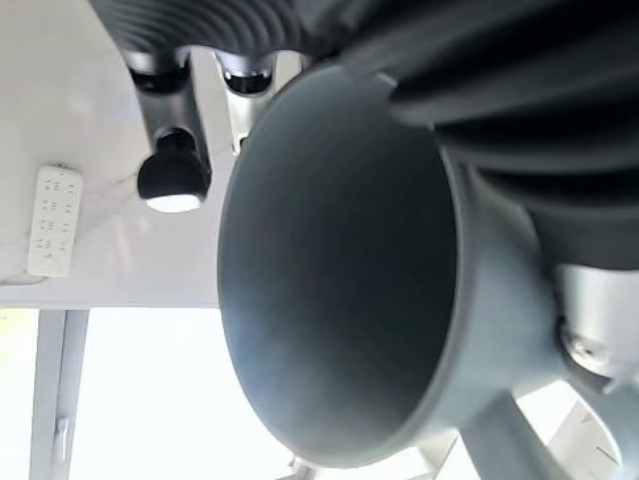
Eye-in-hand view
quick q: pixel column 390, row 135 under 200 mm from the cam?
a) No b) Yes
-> b
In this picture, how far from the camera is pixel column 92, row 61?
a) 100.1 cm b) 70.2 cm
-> b
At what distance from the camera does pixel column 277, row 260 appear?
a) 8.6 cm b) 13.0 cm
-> b
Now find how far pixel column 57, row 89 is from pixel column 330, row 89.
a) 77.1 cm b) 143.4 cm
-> a
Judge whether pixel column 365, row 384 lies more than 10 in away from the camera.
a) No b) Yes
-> a
